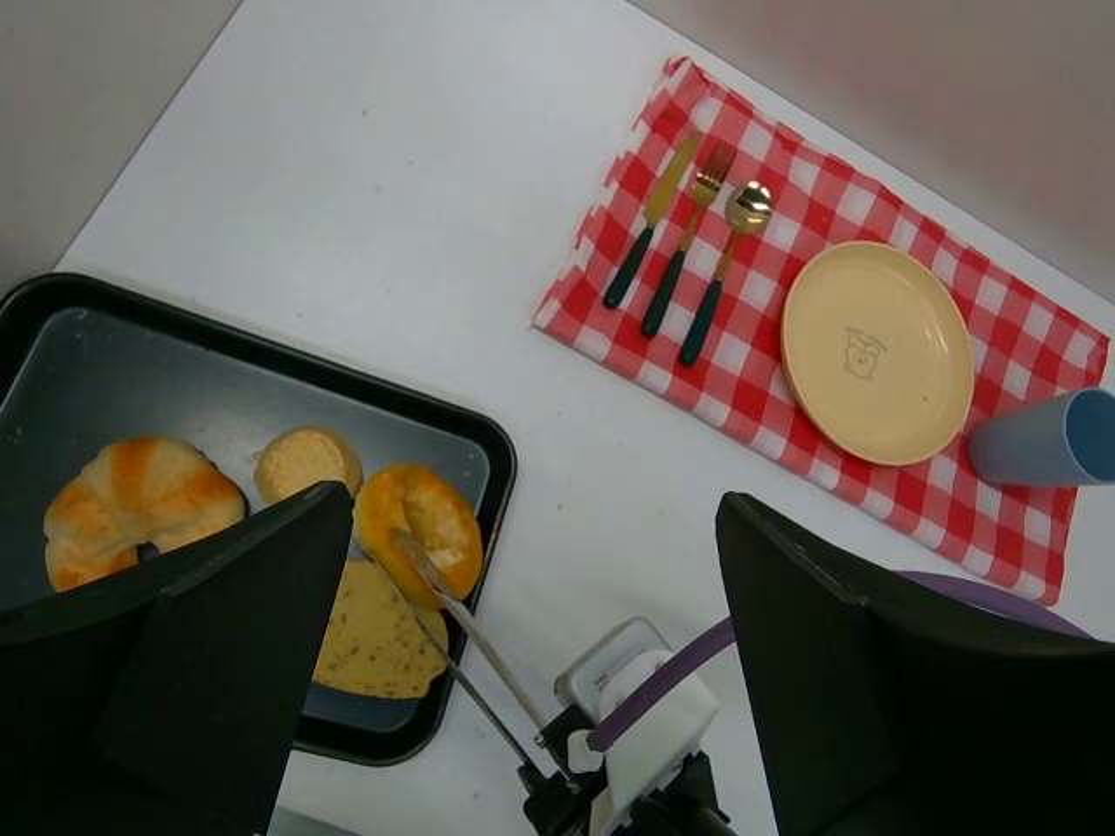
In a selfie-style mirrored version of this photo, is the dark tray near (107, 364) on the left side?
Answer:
no
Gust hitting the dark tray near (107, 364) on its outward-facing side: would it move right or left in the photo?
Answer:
right
